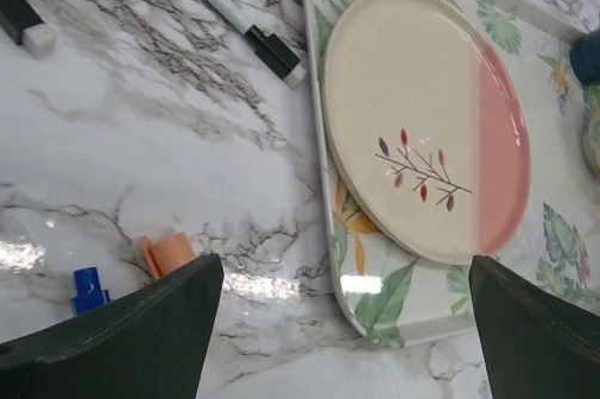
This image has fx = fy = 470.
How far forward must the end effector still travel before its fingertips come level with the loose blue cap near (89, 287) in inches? 0.6
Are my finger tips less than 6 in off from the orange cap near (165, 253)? Yep.
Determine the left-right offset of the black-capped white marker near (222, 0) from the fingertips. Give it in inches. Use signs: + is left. 2.9
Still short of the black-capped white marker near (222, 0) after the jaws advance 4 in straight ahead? Yep.
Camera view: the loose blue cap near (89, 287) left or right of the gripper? left
